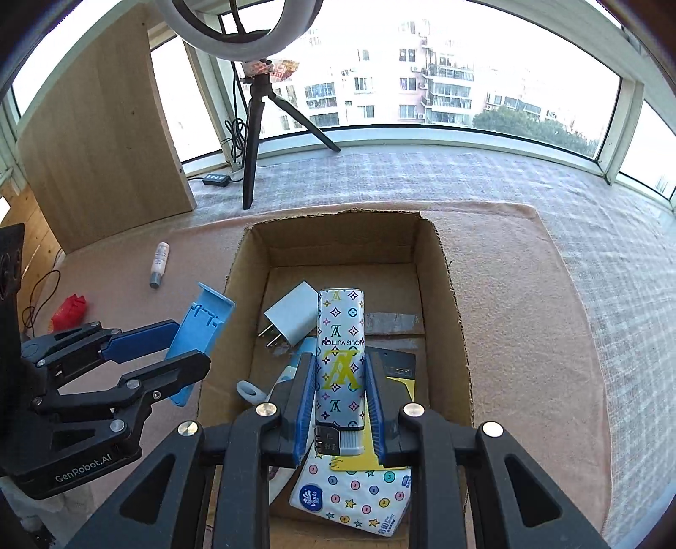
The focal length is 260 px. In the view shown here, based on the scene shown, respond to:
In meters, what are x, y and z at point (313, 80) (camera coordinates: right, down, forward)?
(-0.047, -0.383, 0.352)

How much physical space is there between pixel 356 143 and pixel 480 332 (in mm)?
382

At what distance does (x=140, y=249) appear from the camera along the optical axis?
1.146 ft

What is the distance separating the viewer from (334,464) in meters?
0.144

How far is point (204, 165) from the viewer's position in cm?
44.1

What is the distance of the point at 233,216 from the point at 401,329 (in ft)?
0.927

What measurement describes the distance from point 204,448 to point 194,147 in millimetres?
568

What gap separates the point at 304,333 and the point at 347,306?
0.321ft

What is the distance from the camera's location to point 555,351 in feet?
0.632

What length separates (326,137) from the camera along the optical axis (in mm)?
383

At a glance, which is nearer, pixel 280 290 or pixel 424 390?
pixel 424 390

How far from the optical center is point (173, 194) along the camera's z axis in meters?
0.354

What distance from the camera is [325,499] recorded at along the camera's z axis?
0.131 m

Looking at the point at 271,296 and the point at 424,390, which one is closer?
the point at 424,390

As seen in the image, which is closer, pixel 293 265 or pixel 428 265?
pixel 428 265

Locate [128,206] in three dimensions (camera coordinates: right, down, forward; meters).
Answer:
(-0.404, -0.167, 0.357)

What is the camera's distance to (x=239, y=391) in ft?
0.595
